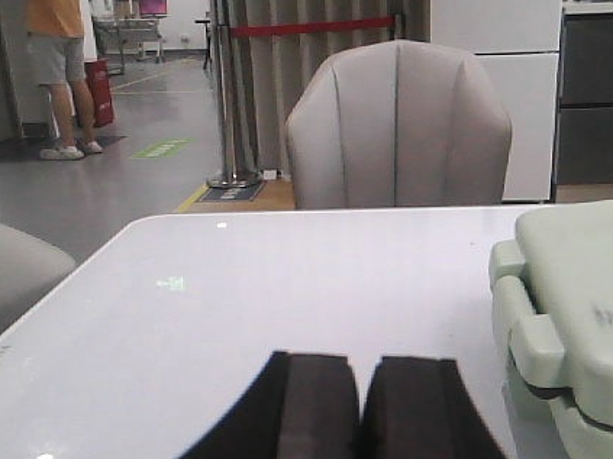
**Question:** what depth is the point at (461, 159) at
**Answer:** 151.9 centimetres

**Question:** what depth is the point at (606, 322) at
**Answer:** 36.6 centimetres

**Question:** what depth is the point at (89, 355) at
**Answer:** 59.1 centimetres

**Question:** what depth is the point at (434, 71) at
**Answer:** 156.7 centimetres

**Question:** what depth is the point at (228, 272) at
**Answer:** 75.0 centimetres

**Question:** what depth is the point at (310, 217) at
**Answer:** 91.8 centimetres

